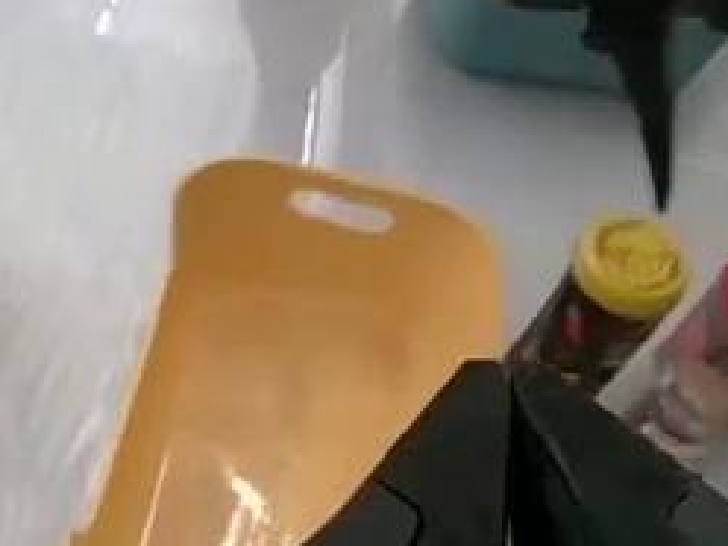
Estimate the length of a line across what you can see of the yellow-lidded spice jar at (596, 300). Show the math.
True size: about 4.4 cm
Opposite edges: (561, 279), (649, 332)
Size in pixels = sqrt((649 - 561)^2 + (332 - 279)^2) = 103 px
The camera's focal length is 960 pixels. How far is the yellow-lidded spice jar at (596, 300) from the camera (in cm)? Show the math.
Distance from the camera = focal length * true size / size in pixels = 960 * 4.4 / 103 = 41.0 cm
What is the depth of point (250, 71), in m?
0.565
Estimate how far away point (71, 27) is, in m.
0.547
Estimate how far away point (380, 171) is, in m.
0.545
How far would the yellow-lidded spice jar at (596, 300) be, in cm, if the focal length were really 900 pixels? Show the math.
Distance from the camera = focal length * true size / size in pixels = 900 * 4.4 / 103 = 38.4 cm
